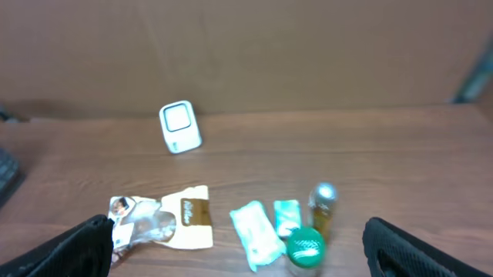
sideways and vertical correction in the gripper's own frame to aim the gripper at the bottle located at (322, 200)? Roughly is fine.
right: 12 cm; down: 19 cm
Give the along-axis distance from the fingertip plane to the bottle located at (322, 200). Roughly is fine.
~25 cm
